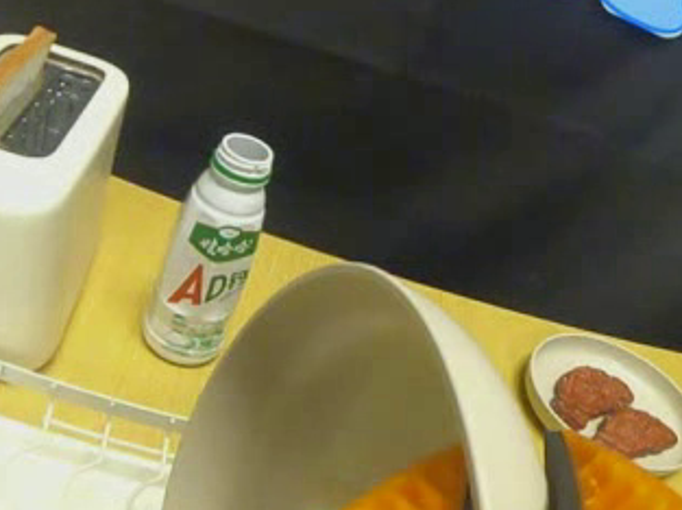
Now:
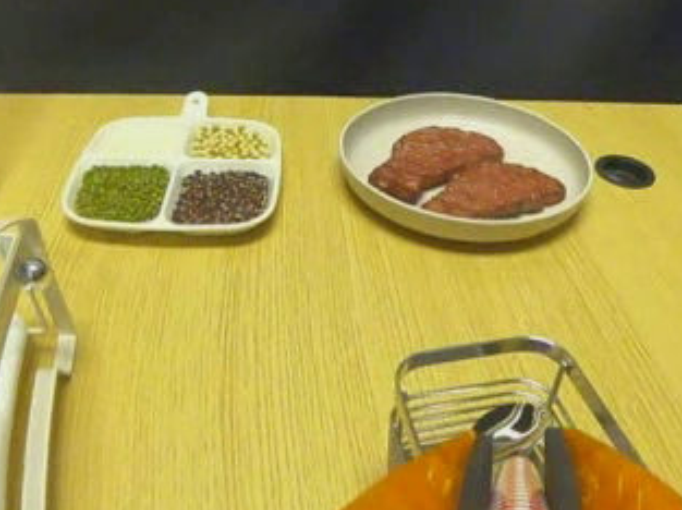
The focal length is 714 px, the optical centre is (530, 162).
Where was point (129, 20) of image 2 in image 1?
[310, 161]
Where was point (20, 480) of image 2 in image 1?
out of view
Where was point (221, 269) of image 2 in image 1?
hidden
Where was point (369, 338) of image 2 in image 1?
out of view
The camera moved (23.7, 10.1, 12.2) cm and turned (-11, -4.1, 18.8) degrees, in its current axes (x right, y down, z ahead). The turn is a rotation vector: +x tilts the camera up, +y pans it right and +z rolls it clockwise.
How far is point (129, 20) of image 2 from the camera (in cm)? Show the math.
Same point in image 1: (310, 161)
Lens distortion: too large to triangulate
Depth ≈ 69.8 cm
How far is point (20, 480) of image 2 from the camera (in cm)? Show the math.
Same point in image 1: out of view, so can't triangulate
Depth ≈ 22.8 cm
